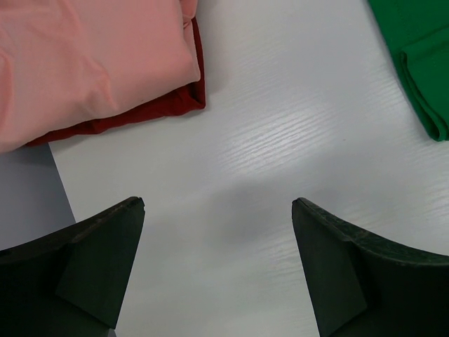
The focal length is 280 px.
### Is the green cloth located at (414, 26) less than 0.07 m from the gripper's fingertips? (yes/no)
no

